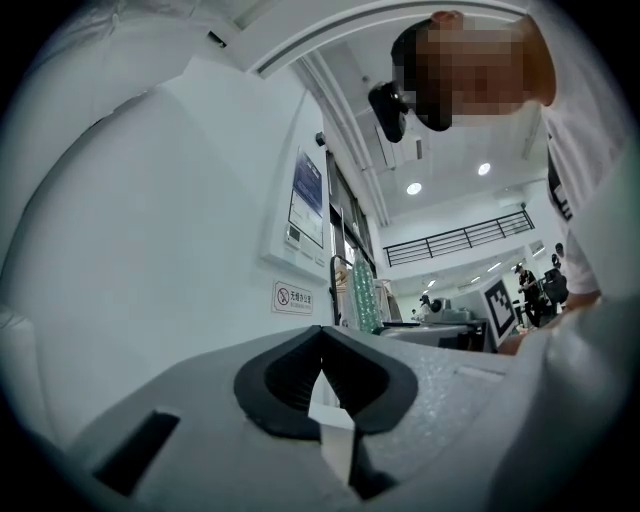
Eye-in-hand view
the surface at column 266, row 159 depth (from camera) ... 63.0 centimeters
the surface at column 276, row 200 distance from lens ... 59.7 centimeters
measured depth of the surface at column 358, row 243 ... 312.1 centimeters
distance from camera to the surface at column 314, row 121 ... 151.4 centimeters
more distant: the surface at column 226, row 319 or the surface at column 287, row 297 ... the surface at column 287, row 297
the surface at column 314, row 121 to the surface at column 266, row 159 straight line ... 148.3 centimeters
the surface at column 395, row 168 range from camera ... 431.3 centimeters
